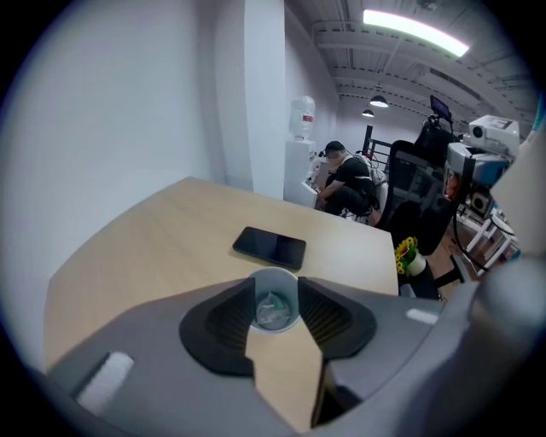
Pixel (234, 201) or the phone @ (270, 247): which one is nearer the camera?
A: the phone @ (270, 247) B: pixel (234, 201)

A

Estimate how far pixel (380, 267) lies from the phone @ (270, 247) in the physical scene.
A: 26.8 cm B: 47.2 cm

A

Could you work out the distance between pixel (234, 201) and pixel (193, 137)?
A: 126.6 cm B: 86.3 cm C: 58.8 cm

C

